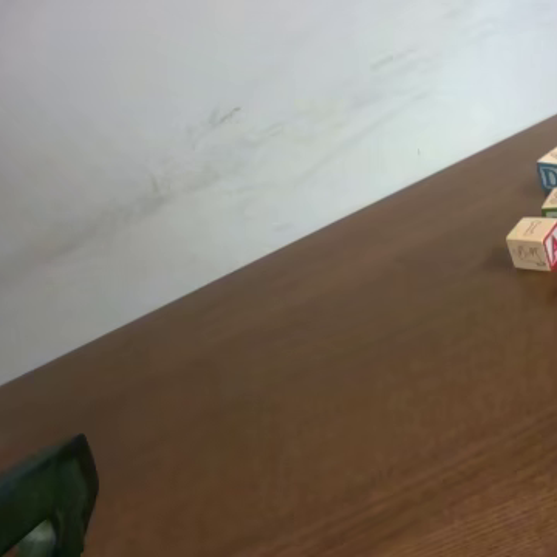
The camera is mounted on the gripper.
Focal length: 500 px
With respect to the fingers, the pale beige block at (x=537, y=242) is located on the right.
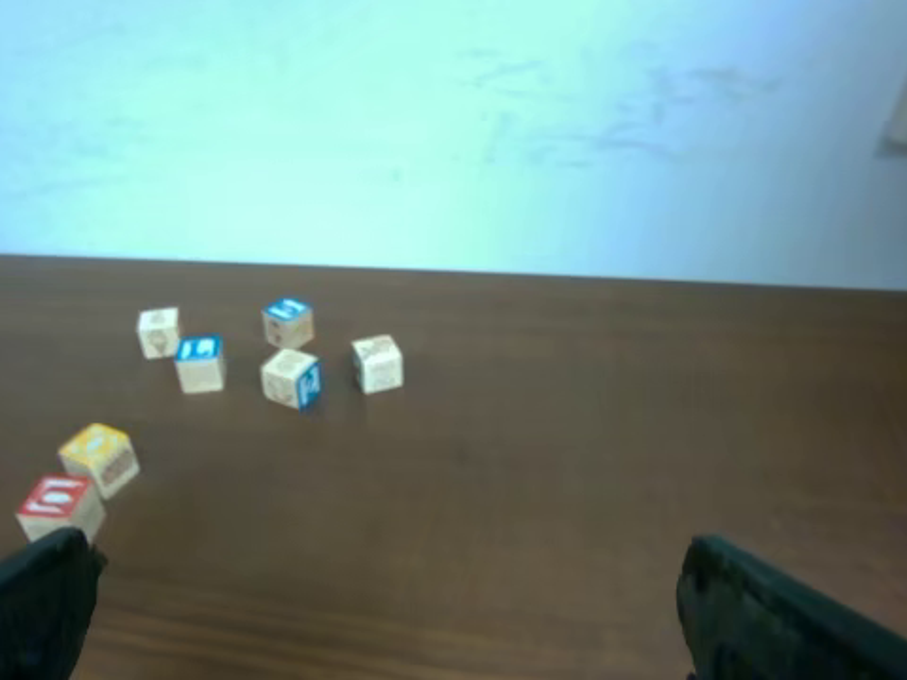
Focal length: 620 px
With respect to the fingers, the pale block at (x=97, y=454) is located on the left.
